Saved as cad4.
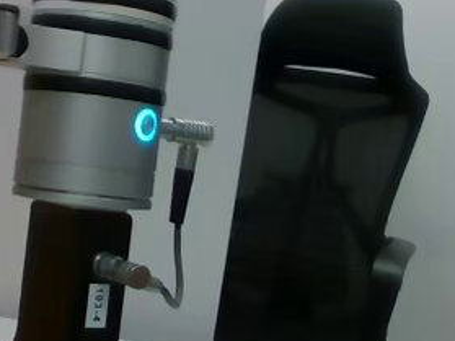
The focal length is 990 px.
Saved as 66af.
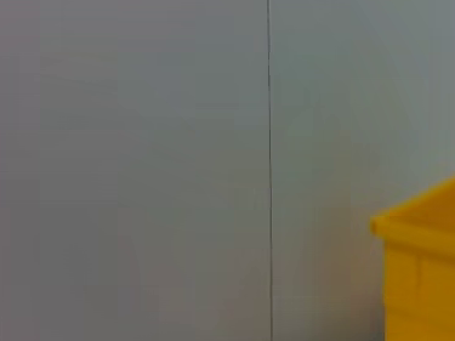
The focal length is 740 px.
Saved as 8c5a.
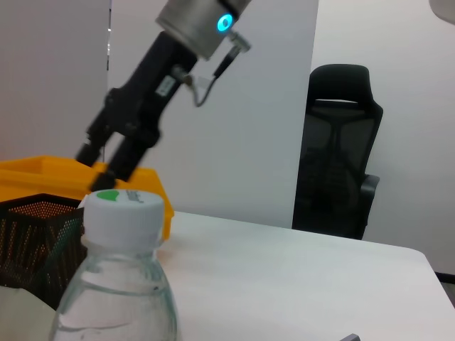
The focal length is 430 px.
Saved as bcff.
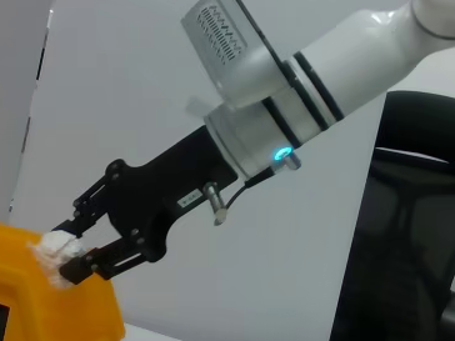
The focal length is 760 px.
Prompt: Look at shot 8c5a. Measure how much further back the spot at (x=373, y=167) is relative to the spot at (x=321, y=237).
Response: around 1.61 meters

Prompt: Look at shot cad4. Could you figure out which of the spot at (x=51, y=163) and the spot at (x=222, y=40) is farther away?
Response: the spot at (x=222, y=40)

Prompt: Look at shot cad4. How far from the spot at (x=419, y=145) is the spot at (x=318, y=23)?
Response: around 0.41 meters

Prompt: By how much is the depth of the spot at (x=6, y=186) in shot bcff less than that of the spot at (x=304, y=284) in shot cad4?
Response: 1.44 meters

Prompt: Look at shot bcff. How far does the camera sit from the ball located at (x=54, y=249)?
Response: around 0.56 meters

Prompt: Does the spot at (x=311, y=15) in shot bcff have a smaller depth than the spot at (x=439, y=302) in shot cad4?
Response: yes

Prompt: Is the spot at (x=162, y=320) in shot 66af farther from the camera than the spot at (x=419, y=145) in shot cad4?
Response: no

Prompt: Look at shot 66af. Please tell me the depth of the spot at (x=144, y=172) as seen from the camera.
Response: around 0.40 meters

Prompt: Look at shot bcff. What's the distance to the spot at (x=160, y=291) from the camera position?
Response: around 0.88 meters

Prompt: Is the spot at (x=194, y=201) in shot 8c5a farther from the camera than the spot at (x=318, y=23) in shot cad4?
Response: no

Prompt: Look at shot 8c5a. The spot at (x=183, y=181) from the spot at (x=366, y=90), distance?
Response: around 1.62 meters

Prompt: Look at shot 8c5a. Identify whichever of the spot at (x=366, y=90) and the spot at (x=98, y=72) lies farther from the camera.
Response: the spot at (x=366, y=90)

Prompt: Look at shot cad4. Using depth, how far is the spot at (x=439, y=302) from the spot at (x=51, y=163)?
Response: around 2.26 meters

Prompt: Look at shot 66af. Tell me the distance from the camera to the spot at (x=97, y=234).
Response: around 0.38 meters

